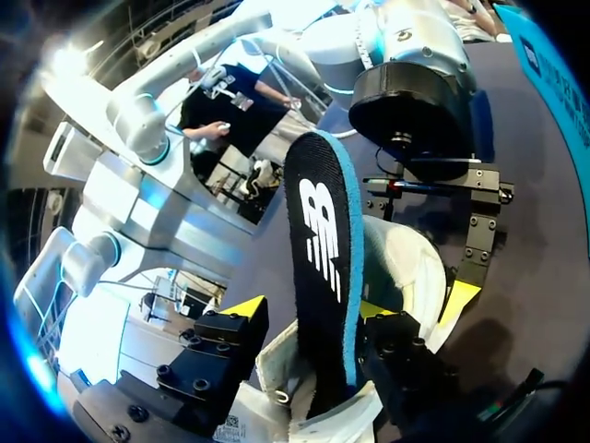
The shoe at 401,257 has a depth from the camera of 90mm.
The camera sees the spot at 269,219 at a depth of 488mm.
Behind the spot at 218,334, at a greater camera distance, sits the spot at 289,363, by 46mm.
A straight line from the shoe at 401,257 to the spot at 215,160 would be 2734mm long.
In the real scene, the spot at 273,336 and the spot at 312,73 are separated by 455mm, point to point.
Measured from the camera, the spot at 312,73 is 271mm away.
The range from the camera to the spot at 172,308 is 2109mm.
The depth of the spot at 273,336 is 268mm.
